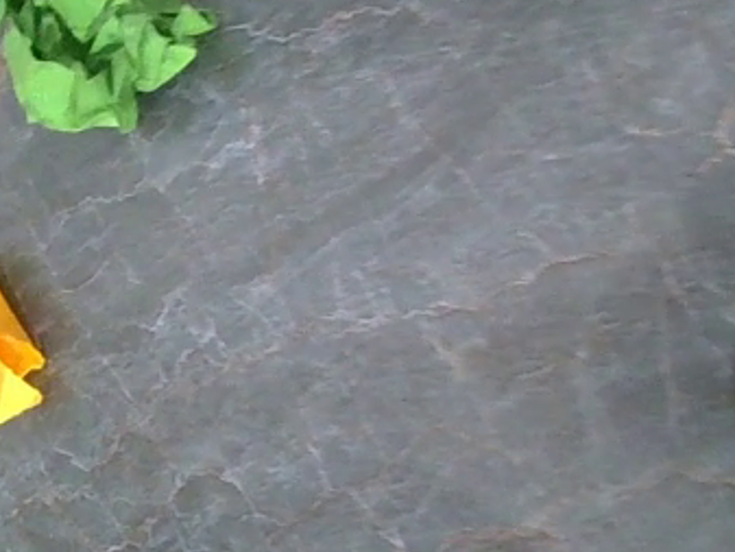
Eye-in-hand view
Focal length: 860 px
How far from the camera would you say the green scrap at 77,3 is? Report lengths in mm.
203 millimeters
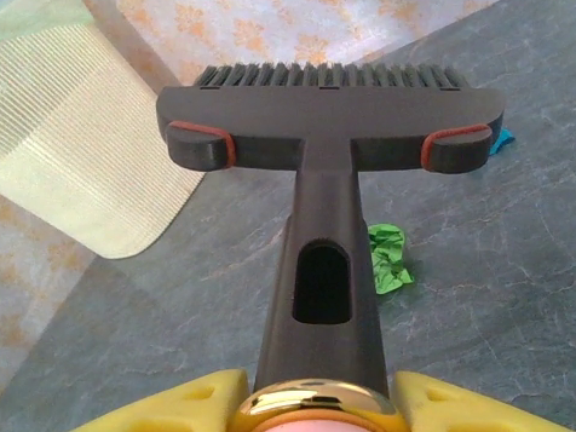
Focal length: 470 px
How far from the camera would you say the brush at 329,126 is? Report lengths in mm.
174 millimeters
